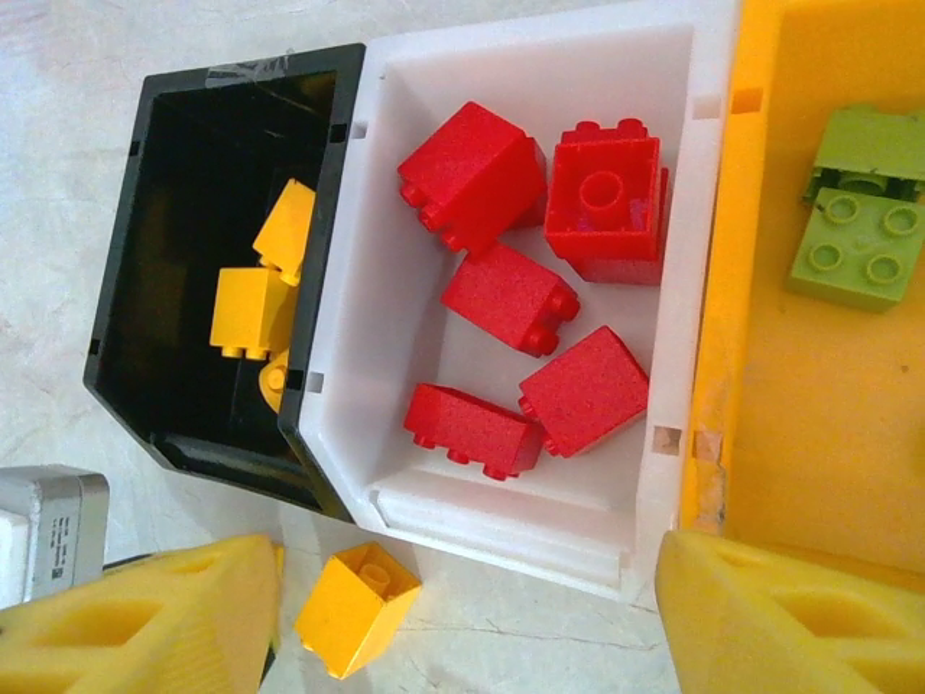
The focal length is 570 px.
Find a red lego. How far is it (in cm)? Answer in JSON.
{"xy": [588, 391], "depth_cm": 19.7}
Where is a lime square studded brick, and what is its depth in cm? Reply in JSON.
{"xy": [862, 239], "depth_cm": 17.8}
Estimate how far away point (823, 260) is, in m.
0.18
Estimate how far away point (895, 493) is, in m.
0.18
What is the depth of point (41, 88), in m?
0.44
